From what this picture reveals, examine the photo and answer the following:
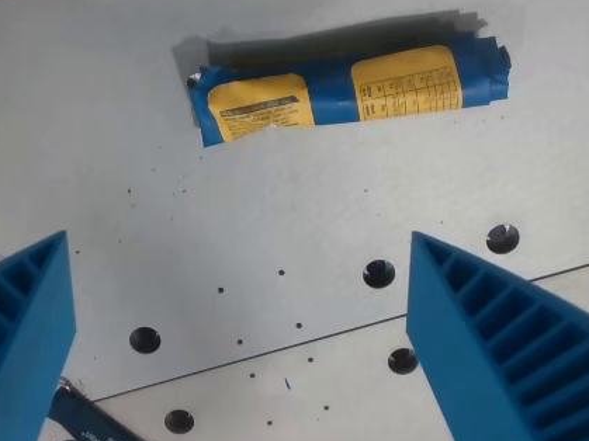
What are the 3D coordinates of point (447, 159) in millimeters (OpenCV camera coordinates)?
(82, -33, 461)

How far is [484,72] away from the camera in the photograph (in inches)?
16.21

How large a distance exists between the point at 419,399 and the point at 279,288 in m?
0.116

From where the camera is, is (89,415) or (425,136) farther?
(89,415)

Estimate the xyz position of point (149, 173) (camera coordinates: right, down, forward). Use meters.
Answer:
(-0.078, -0.025, 0.452)

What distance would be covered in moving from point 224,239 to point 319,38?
121 millimetres

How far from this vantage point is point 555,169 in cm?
46.8

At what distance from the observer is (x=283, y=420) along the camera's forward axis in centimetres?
52.2

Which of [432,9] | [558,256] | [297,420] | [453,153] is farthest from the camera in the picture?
[297,420]

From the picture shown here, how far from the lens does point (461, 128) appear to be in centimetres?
45.5

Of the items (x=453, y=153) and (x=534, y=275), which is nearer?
(x=453, y=153)

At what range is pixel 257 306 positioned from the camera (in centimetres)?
48.9

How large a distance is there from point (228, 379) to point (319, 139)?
0.522 feet

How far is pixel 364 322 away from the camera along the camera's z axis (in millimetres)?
498

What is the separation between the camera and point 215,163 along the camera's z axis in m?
0.452

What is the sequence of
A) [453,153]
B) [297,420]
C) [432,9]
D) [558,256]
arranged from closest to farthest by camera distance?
[432,9] → [453,153] → [558,256] → [297,420]

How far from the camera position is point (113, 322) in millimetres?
486

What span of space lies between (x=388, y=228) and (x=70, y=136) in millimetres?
179

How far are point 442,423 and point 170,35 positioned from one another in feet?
0.938

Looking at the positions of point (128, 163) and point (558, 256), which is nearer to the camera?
point (128, 163)

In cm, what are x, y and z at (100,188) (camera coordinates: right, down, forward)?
(-10.4, -1.7, 45.3)

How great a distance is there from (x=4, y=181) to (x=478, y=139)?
253mm

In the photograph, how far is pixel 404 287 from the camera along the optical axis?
0.491 meters
